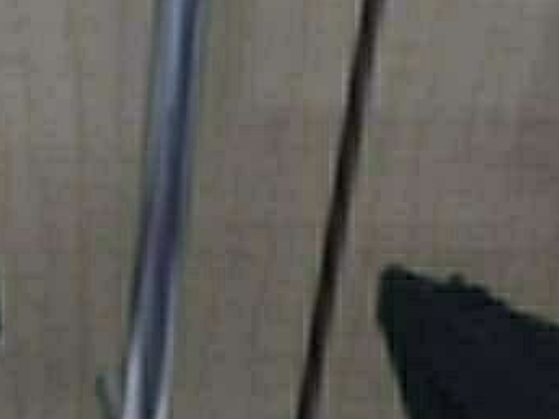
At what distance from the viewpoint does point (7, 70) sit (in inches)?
7.07

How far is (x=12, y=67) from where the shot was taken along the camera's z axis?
0.589 ft

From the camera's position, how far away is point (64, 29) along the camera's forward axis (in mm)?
179

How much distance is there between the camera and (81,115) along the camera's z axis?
185mm

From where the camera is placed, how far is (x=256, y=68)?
0.617ft

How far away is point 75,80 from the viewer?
18.2 centimetres

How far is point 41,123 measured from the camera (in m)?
0.18
